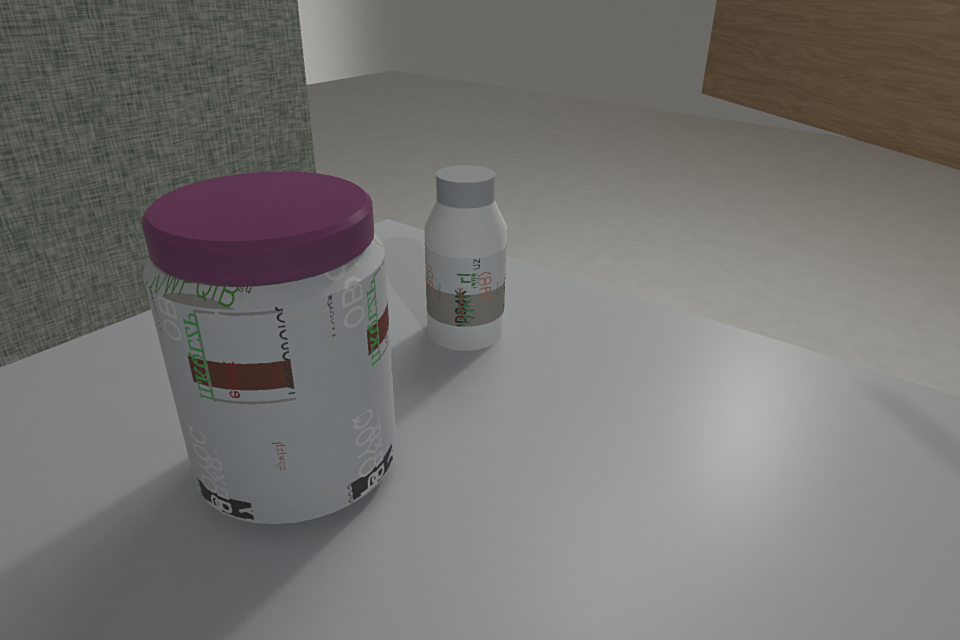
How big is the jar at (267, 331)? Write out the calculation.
True size: about 12.9 cm
Endpoints: (258, 172), (279, 523)
Size in pixels = sqrt((279 - 258)^2 + (523 - 172)^2) = 352 px
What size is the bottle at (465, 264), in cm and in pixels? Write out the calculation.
True size: about 9.7 cm
Endpoints: (465, 165), (465, 350)
Size in pixels = 350 - 165 = 185 px
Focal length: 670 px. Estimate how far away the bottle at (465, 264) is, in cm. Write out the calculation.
Depth = focal length * true size / size in pixels = 670 * 9.7 / 185 = 35.1 cm
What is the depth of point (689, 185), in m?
3.148
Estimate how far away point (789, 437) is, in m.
0.302
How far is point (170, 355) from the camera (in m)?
0.223
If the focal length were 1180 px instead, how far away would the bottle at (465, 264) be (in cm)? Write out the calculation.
Depth = focal length * true size / size in pixels = 1180 * 9.7 / 185 = 61.9 cm
